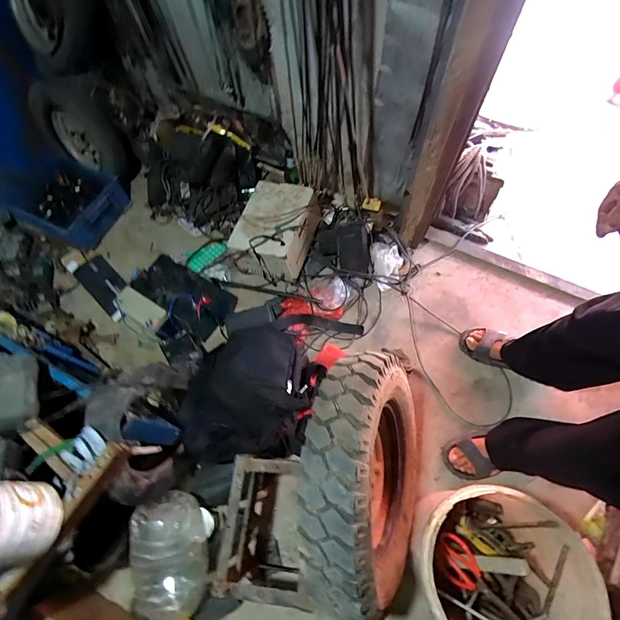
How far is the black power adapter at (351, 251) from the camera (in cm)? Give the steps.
Opposite edges: (351, 222), (355, 273)
Real size ~ 17.2 cm
Apparent size = sqrt((355 - 351)**2 + (273 - 222)**2) = 51 px
Focal length ~ 370 px
Depth = focal length * real size / apparent size = 370 * 17.2 / 51 = 124.8 cm
